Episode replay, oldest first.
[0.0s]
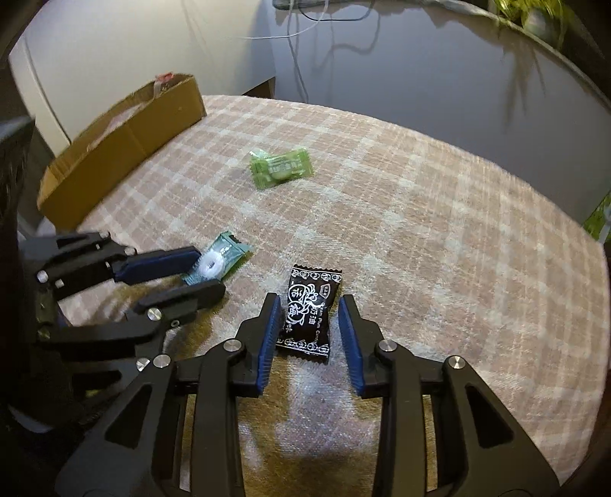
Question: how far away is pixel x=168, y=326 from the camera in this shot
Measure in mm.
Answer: 99

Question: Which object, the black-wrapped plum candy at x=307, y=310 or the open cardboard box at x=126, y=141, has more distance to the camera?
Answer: open cardboard box

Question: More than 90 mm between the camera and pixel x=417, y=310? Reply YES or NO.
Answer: YES

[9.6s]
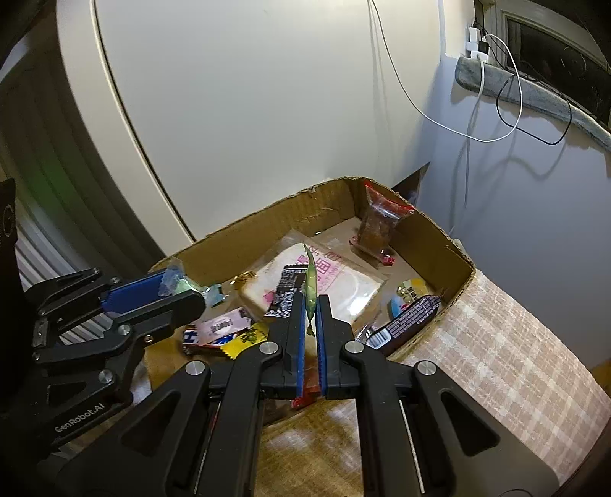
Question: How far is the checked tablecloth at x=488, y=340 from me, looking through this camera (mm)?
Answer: 162

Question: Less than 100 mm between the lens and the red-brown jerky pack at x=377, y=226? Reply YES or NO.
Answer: NO

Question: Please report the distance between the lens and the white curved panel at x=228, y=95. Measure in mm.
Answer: 209

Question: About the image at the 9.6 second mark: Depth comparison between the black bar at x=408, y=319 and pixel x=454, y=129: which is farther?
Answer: pixel x=454, y=129

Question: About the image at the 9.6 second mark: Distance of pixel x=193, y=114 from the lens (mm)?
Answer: 197

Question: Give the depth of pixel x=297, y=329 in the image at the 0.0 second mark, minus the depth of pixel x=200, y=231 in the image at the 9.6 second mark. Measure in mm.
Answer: -166

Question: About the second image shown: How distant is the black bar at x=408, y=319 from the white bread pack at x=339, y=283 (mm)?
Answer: 59

